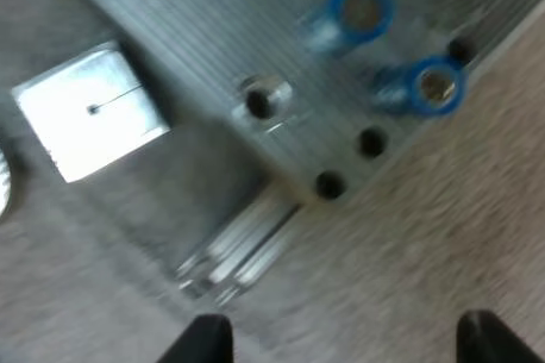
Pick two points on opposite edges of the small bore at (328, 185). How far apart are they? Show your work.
Real span ~ 1.1 cm
Edge pixels: (315, 185), (345, 185)
Span in the image = 345 - 315 = 30 px
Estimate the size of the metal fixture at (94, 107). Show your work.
Real span ~ 4.1 cm
Edge pixels: (39, 138), (139, 83)
Span in the image = sqrt((139 - 39)**2 + (138 - 83)**2) = 114 px
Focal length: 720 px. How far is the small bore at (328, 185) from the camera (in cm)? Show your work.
Depth = focal length * real span / span in the image = 720 * 1.1 / 30 = 26.4 cm
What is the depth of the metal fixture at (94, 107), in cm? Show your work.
Depth = focal length * real span / span in the image = 720 * 4.1 / 114 = 25.9 cm
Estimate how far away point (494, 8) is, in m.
0.259
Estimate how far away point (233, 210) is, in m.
0.309
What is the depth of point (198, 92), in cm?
24.6
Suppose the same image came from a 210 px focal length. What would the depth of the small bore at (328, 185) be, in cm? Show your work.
Depth = focal length * real span / span in the image = 210 * 1.1 / 30 = 7.7 cm
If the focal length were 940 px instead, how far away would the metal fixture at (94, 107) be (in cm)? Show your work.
Depth = focal length * real span / span in the image = 940 * 4.1 / 114 = 33.8 cm
